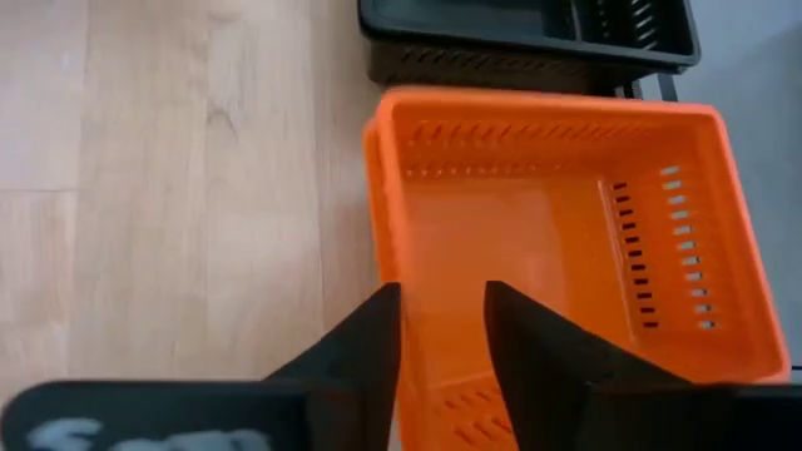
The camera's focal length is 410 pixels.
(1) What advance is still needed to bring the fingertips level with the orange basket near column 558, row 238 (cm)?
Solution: 8.7 centimeters.
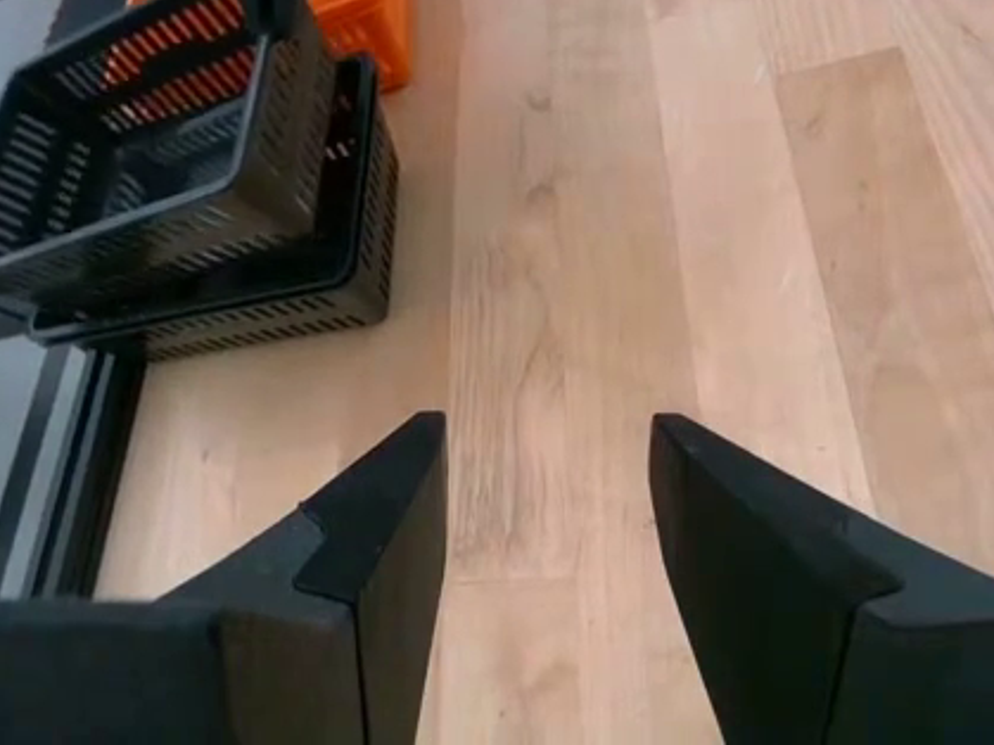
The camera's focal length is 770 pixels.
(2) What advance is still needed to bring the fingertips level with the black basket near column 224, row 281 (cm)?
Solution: 18.2 centimeters.
